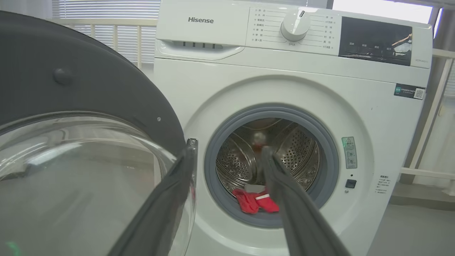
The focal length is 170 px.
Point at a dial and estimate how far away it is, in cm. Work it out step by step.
Location: (295, 25)
Opposite edges: (283, 18), (307, 31)
Span in pixels = √((307 - 283)² + (31 - 18)²) = 27 px
Actual span ≈ 5.4 cm
Distance from the camera = focal length · actual span / span in pixels = 170 · 5.4 / 27 = 34.0 cm
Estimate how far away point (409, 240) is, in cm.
86.6
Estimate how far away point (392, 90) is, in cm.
35.4
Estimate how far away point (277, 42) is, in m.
0.364
